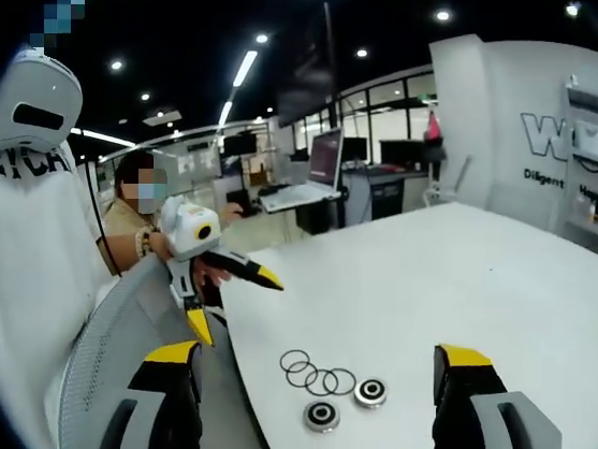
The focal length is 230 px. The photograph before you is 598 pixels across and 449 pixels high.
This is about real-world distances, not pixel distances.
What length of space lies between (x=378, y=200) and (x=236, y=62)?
2.872 meters

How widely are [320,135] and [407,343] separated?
844mm

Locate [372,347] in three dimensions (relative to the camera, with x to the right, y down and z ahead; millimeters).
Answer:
(107, 186, 293)

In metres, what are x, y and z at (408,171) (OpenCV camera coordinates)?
(1.178, -0.593, 2.219)

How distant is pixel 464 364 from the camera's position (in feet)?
0.205

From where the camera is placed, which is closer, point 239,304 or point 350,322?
point 350,322

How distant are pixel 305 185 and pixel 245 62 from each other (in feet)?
7.751

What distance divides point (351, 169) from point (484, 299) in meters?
2.356

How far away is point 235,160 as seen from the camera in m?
3.662

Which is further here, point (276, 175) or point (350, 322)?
point (276, 175)

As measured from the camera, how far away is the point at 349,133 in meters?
4.363

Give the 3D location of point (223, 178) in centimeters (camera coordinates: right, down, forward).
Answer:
(-126.1, -76.4, 360.4)

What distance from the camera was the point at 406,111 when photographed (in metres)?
2.941

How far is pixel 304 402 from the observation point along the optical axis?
22.0 centimetres

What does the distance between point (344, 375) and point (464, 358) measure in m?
0.237

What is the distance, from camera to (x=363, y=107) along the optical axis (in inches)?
149.02

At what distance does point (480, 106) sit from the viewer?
1401mm

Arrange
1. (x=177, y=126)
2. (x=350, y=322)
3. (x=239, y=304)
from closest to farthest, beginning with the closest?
(x=350, y=322) → (x=239, y=304) → (x=177, y=126)

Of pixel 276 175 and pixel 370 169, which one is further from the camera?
pixel 276 175

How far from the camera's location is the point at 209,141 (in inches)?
194.14

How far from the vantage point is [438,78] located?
1.753 meters

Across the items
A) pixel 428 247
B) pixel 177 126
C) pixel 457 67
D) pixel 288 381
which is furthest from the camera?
pixel 177 126

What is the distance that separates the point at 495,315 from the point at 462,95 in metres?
2.299
